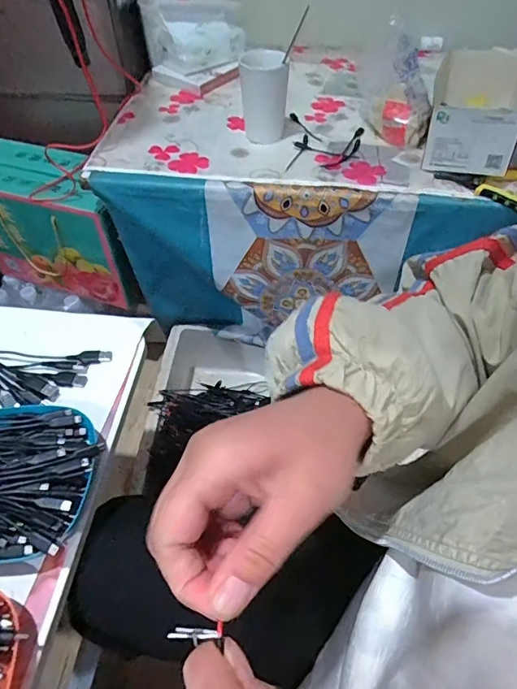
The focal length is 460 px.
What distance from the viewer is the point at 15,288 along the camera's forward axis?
3.303 feet

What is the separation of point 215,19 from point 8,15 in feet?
1.200

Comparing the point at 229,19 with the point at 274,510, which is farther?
the point at 229,19

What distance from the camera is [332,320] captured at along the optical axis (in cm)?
27.1

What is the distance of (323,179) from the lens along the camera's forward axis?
2.321ft

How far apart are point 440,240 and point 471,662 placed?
0.592 meters

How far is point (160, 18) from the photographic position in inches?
34.06

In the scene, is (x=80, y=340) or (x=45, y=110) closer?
(x=80, y=340)

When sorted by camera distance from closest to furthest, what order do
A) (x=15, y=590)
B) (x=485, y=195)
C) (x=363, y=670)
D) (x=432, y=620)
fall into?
(x=432, y=620), (x=363, y=670), (x=15, y=590), (x=485, y=195)

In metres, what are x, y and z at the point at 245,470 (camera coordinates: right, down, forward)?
(-0.006, 0.056, 0.202)

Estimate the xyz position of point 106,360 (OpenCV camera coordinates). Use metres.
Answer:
(-0.169, 0.018, 0.507)

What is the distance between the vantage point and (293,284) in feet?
2.693

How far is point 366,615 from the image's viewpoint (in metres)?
0.294

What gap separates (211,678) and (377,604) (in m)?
0.166

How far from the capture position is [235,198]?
707mm

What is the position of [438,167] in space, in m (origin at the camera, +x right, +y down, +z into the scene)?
(0.275, -0.270, 0.701)

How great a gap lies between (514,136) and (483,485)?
578 millimetres

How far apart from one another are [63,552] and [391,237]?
2.075ft

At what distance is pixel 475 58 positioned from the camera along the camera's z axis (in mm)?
759

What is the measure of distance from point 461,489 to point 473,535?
0.028m

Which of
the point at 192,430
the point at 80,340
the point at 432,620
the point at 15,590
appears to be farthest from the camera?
the point at 192,430

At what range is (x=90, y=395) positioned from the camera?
483 mm

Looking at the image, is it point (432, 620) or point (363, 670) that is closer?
point (432, 620)
